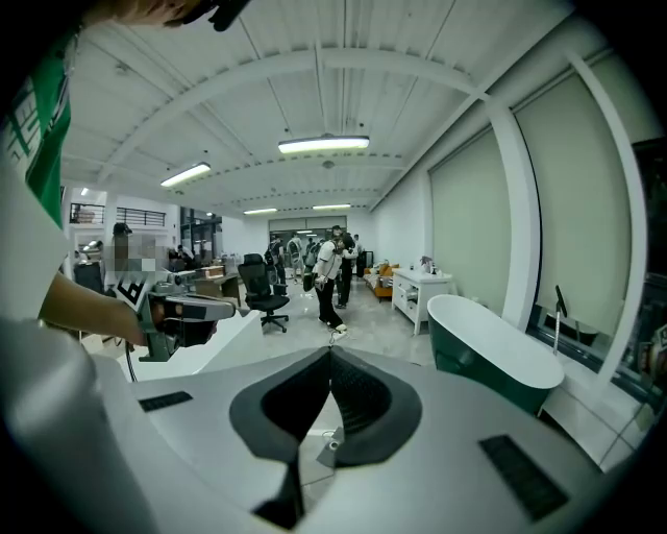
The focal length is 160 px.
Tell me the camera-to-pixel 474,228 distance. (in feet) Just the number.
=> 5.0
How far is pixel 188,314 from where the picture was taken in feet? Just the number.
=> 0.6
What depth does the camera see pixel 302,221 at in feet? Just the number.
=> 16.3
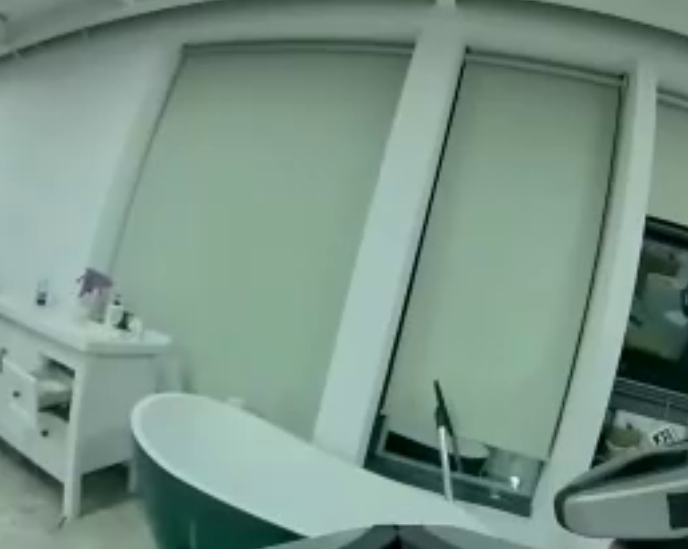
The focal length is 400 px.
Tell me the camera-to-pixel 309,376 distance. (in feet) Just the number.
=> 6.1
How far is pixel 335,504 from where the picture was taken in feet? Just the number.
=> 4.5
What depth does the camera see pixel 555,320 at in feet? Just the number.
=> 5.3
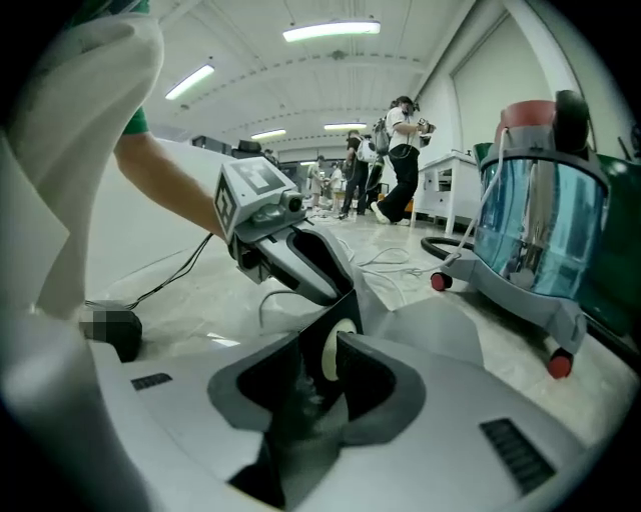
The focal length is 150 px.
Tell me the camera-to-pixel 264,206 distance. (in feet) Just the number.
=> 0.5
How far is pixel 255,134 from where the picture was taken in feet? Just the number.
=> 13.1
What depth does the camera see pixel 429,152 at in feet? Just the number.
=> 6.9
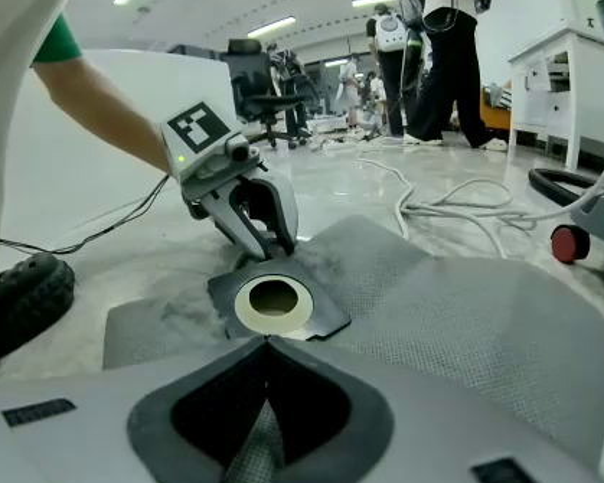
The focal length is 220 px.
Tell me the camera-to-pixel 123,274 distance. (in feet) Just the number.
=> 0.8
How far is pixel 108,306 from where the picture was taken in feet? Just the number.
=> 0.6
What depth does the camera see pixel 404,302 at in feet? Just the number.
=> 0.6
